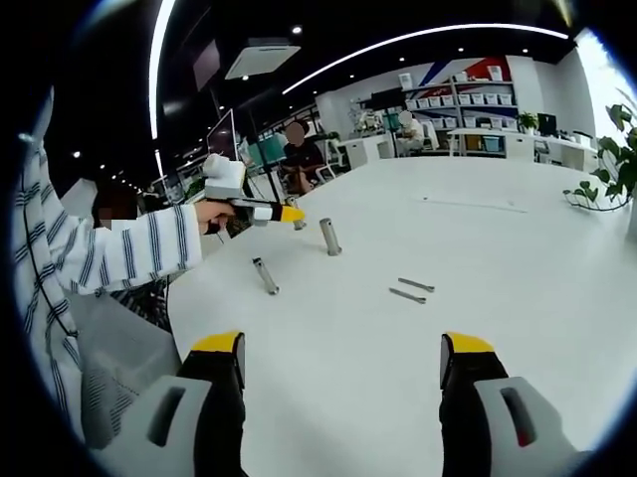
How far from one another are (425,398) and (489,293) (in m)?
0.146

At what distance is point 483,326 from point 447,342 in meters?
0.085

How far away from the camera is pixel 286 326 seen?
24.9 centimetres

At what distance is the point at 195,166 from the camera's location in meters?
4.198

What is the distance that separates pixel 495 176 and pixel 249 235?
0.794 metres

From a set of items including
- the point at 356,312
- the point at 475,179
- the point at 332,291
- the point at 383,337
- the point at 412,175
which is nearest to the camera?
the point at 383,337

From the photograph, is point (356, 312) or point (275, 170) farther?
point (275, 170)

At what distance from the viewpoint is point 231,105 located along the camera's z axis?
3394 millimetres

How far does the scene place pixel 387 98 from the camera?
308.5 centimetres

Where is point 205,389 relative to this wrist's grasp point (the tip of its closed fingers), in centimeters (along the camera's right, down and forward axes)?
(-6.8, 1.3, -5.2)

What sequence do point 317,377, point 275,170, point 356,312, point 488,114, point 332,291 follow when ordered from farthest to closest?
point 488,114
point 275,170
point 332,291
point 356,312
point 317,377

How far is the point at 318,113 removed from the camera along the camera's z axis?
5.231m

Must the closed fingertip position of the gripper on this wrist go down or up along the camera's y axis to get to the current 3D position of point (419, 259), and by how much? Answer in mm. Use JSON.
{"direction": "up", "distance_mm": 37}

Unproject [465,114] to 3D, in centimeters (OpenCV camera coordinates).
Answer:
(302.0, -289.7, 337.7)

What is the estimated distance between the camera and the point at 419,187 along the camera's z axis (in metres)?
0.554

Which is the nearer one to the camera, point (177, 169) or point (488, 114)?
point (488, 114)

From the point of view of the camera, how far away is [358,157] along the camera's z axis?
131.12 inches

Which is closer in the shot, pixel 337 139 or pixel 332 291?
pixel 332 291

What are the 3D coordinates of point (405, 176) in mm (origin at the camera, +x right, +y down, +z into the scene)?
(263, -236, 688)

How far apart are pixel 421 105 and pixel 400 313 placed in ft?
18.136

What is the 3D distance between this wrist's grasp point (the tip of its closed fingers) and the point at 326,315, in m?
0.128

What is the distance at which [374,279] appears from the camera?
28.5 cm

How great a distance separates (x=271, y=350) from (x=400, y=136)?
4.452 m

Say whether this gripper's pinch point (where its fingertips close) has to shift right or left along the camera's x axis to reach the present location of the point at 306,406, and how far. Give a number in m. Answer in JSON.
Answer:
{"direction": "left", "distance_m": 0.027}

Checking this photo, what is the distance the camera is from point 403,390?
142 mm

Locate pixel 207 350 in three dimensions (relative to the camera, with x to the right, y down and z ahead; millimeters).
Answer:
(-81, 70, 108)

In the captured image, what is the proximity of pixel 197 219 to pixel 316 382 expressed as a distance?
27.5 cm
